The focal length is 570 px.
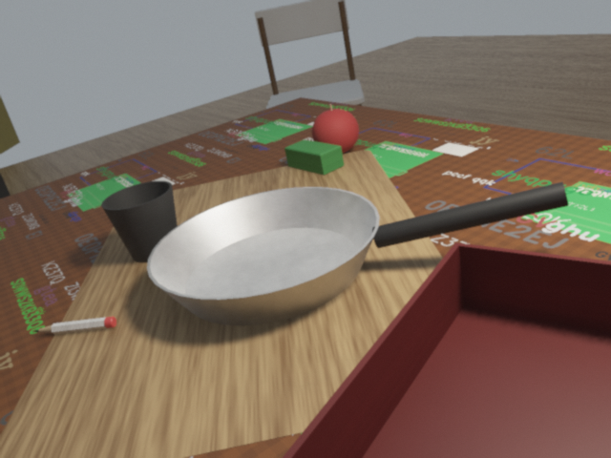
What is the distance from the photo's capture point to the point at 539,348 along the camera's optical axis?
410 millimetres

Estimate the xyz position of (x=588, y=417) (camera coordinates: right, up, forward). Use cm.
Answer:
(17.4, -11.6, 34.7)

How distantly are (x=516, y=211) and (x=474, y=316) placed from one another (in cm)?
10.4

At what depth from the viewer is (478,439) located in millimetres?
348

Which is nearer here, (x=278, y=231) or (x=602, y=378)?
(x=602, y=378)

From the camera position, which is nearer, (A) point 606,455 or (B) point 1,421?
(A) point 606,455

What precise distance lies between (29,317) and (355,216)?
37.1 cm

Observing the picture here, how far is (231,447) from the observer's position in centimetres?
38.5

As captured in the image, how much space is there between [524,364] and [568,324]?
0.186 feet

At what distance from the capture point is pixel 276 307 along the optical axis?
1.617 feet

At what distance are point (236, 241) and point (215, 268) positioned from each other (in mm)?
62

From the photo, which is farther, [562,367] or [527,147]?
[527,147]

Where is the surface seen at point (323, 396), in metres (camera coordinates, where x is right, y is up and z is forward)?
(0.013, -0.122, 0.413)

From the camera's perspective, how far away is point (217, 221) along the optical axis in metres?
0.670

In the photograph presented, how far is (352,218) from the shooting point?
2.046 feet

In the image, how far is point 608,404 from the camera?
1.160ft

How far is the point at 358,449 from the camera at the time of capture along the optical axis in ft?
1.139
